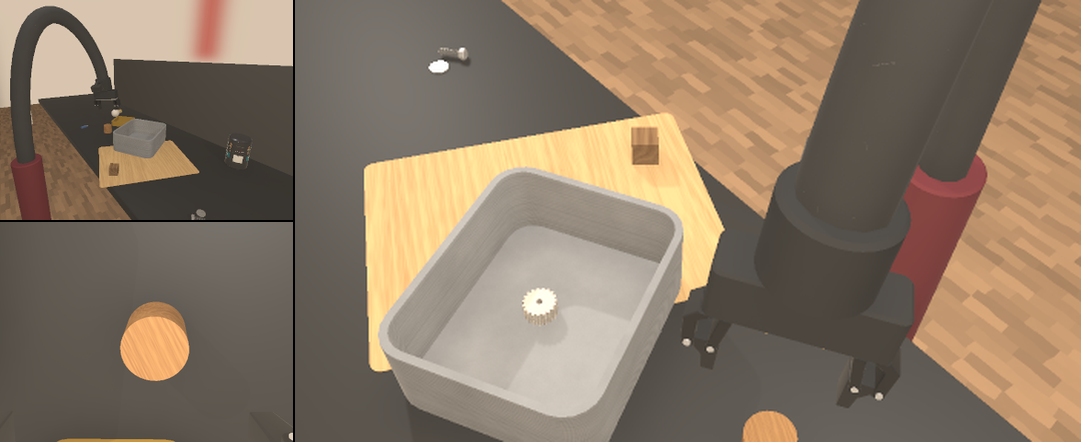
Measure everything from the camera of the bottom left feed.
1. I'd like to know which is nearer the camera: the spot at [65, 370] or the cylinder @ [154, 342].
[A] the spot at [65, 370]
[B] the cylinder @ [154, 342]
[B]
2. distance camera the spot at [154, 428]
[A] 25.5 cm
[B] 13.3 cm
[A]
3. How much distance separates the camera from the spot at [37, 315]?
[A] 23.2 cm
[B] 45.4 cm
[A]
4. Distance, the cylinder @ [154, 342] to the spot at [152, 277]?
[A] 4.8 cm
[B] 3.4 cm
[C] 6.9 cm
[A]
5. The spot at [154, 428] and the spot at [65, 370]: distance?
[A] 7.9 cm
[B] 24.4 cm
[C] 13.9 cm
[A]
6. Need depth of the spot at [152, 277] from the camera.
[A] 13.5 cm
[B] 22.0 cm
[B]
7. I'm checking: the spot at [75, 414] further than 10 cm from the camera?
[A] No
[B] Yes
[B]
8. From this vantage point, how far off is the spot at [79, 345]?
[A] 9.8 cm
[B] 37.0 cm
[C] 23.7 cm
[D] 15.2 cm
[C]
